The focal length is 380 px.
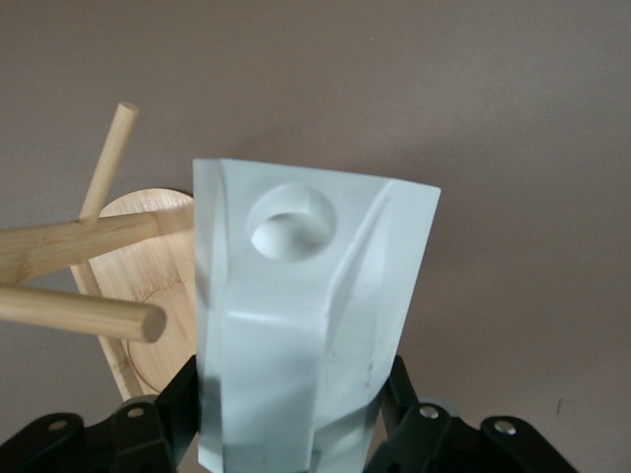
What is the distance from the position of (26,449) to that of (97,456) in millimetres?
16

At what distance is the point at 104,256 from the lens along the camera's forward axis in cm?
34.6

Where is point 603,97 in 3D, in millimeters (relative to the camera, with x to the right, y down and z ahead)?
(309, -156, 410)

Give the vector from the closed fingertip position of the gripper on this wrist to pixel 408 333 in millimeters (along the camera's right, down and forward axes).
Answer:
(107, 37, 246)

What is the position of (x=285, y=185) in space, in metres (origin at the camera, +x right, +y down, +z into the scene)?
(-0.009, -0.015, 0.105)

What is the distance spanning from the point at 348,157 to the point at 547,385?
35.1cm

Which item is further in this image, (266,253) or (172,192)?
(172,192)

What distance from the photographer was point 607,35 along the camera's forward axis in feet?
1.321

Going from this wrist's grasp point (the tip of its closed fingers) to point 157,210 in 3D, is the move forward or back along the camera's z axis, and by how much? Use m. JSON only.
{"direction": "forward", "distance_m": 0.186}

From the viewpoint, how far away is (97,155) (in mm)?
348

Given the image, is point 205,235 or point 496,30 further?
point 496,30

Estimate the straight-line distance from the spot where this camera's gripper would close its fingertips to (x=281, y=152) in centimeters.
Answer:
25.5

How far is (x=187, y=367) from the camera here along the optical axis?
14.1 centimetres

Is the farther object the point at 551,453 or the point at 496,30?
the point at 496,30

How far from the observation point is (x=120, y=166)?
1.154 ft

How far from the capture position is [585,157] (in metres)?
0.415

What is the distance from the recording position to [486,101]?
39.3 cm

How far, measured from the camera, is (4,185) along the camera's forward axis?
340 millimetres

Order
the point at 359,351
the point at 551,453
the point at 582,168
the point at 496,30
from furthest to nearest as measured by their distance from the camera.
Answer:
the point at 582,168
the point at 496,30
the point at 359,351
the point at 551,453

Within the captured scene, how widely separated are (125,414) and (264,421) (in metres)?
0.042

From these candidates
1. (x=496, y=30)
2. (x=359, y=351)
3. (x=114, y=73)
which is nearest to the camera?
(x=359, y=351)

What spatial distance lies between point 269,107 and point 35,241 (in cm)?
24.8

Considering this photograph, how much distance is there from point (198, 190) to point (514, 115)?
39.0 cm

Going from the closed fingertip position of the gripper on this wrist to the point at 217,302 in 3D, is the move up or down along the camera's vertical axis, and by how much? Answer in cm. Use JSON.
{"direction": "up", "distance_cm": 4.5}

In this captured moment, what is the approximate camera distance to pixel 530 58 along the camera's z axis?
1.293 feet

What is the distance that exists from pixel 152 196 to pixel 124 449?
0.293m

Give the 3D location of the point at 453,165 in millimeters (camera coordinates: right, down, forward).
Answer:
(139, -79, 395)
